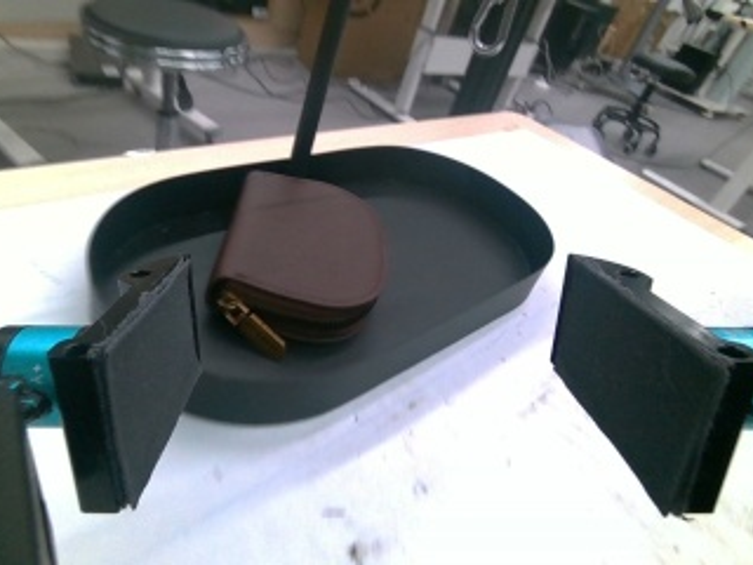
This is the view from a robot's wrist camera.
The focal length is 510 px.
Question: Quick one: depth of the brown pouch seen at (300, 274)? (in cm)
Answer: Roughly 24.7 centimeters.

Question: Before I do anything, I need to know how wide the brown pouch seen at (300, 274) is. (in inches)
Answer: Roughly 3.1 inches.

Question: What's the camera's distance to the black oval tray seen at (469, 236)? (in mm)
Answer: Roughly 372 millimeters.

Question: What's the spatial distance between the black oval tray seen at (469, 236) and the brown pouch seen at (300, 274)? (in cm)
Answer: Roughly 17.3 centimeters.

